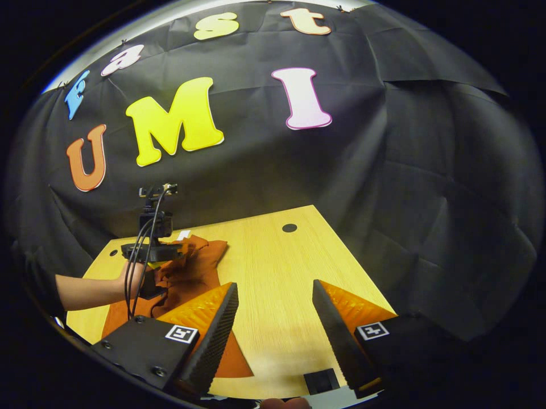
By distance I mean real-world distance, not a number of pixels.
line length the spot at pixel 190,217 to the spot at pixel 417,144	978 millimetres
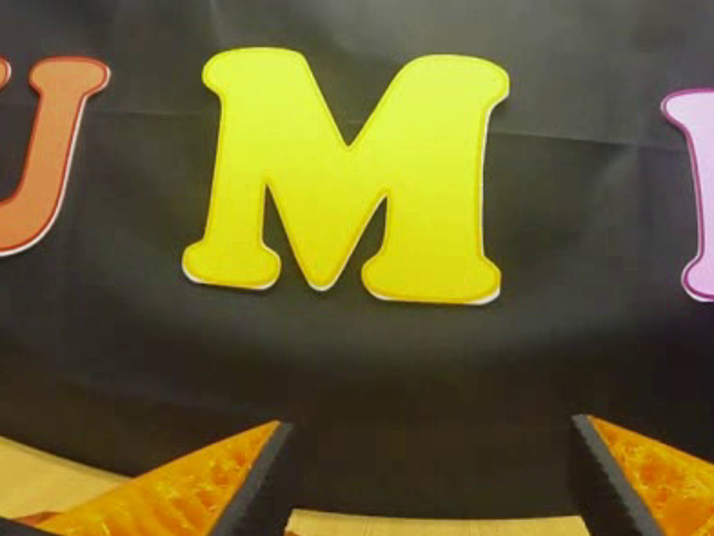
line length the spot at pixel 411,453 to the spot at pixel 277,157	425 millimetres
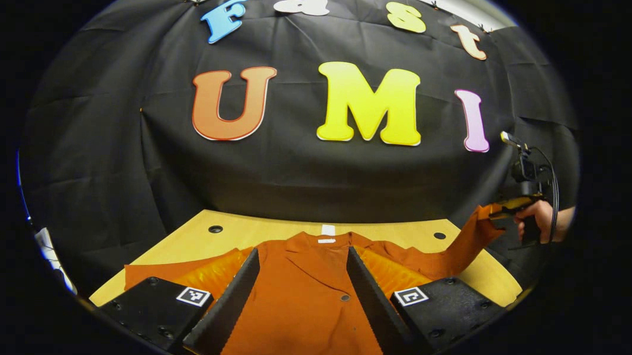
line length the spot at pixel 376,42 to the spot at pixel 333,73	234 millimetres
